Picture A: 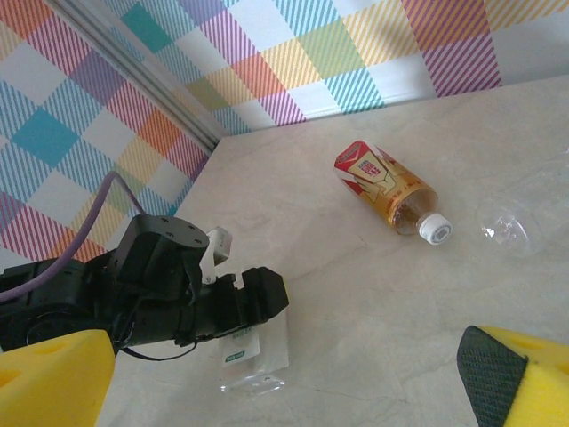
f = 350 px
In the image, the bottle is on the right.
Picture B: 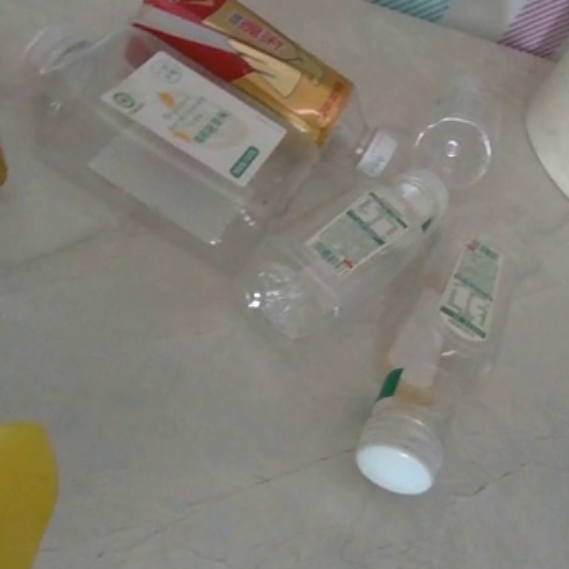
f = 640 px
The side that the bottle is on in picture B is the right.
